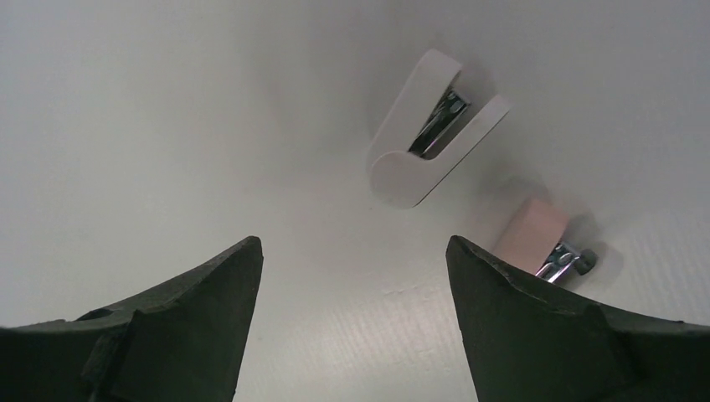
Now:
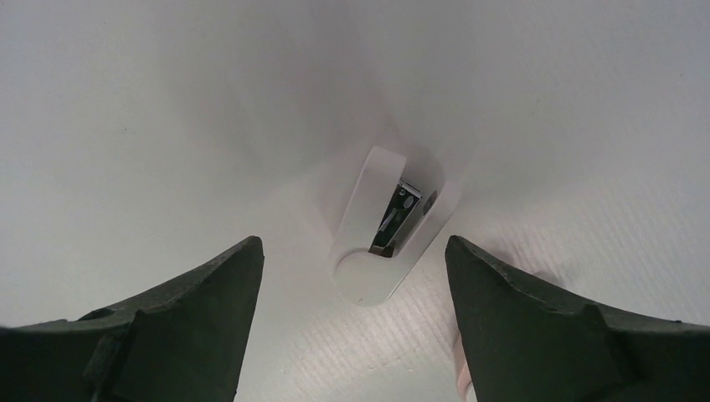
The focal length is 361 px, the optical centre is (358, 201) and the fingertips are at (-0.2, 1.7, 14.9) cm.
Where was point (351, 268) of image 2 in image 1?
[387, 167]
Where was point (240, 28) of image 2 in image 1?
out of view
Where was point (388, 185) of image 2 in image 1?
[437, 87]
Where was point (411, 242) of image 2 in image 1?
[452, 146]
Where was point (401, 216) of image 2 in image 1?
[446, 120]
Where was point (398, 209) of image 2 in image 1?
[444, 113]
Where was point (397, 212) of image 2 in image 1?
[443, 115]
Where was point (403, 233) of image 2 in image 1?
[446, 136]
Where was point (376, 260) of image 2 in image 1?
[414, 162]
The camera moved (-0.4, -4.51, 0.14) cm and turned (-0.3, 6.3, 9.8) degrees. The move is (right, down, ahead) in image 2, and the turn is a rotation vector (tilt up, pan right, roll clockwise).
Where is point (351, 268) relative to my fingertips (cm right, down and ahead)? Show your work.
Match in image 1: (387, 167)
Lens distortion: small
Without the rotation = (387, 167) rotated by (0.3, -6.3, -9.8) degrees = (341, 164)
Disparity in y = 164 - 268 = -104 px
Pixels from centre = 164 - 201 = -37 px
Depth = (focal length * move down - pixels from centre * move ahead) / disparity = (361 * (-4.51) - (-37) * 0.14) / (-104) = (-1628.11 - (-5.18)) / (-104) = -1622.93 / (-104) = 15.6 cm
Right of the camera = (x - centre x) * depth / focal length = (351 - 358) * 15.6 / 361 = -0.3 cm
Down from the camera = (y - centre y) * depth / focal length = (268 - 201) * 15.6 / 361 = 2.9 cm
From the fingertips = (right, down, depth) - fingertips = (-0.3, 2.9, 15.6) - (-0.2, 1.7, 14.9) = (-0.1, 1.2, 0.7) cm
Would closing now pinch that exact spot? maybe
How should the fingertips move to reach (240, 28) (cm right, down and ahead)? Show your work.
Match in image 1: out of view, so can't triangulate
Depth by eye: about 15.9 cm
Right of the camera = (x - centre x) * depth / focal length = (240 - 358) * 15.9 / 361 = -5.2 cm
Down from the camera = (y - centre y) * depth / focal length = (28 - 201) * 15.9 / 361 = -7.6 cm
From the fingertips = (right, down, depth) - fingertips = (-5.2, -7.6, 15.9) - (-0.2, 1.7, 14.9) = (-5.0, -9.3, 1.0) cm
Would closing now pinch that exact spot? no
